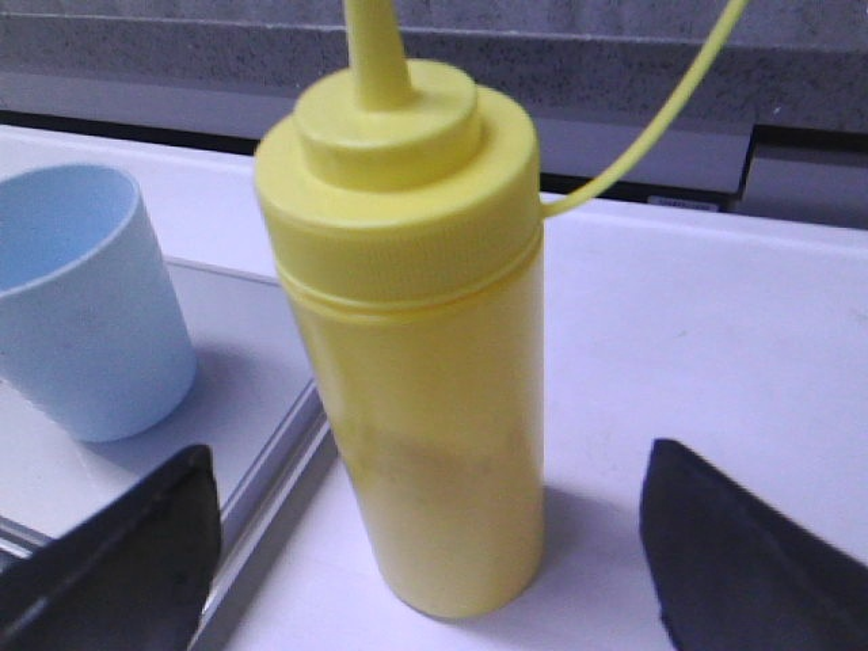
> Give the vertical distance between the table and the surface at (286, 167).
Its height is 16.4 cm.
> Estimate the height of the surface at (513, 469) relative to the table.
It's 7.8 cm up.
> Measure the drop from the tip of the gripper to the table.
I'd estimate 13.0 cm.
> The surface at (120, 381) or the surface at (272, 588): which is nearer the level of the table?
It's the surface at (272, 588).
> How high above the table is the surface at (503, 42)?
Its height is 9.4 cm.
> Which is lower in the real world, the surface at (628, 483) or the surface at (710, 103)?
It's the surface at (628, 483).
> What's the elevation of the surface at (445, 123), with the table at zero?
It's 17.3 cm up.
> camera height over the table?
It's 23.1 cm up.
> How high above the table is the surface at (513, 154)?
Its height is 16.5 cm.
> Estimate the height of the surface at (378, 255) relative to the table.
It's 15.5 cm up.
